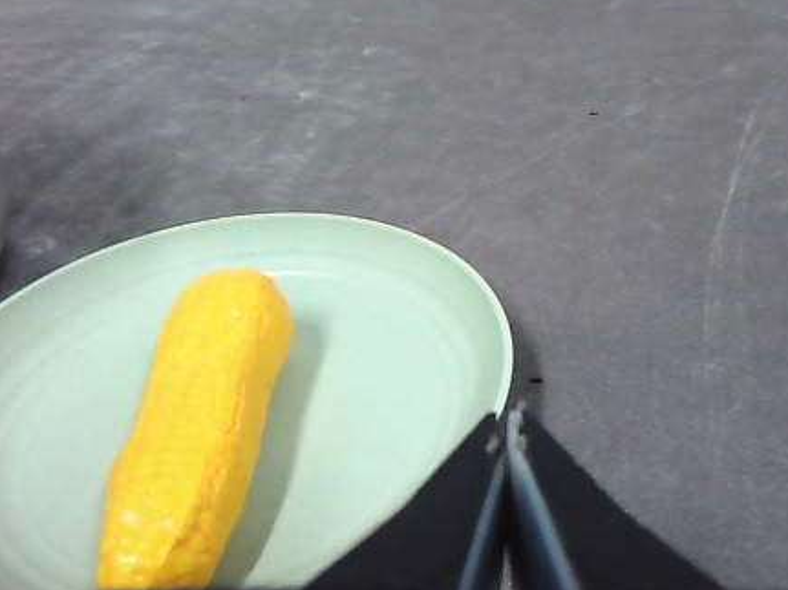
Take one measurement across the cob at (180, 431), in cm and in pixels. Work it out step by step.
Actual span ≈ 3.8 cm
Opposite edges: (136, 417), (259, 458)
Span in pixels = sqrt((259 - 136)^2 + (458 - 417)^2) = 130 px
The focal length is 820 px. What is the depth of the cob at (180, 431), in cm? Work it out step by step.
Depth = focal length * actual span / span in pixels = 820 * 3.8 / 130 = 24.0 cm
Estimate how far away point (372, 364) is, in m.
0.31
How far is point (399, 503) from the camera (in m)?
0.26
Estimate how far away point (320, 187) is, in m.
0.43
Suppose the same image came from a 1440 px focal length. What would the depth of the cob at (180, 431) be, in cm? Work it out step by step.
Depth = focal length * actual span / span in pixels = 1440 * 3.8 / 130 = 42.1 cm
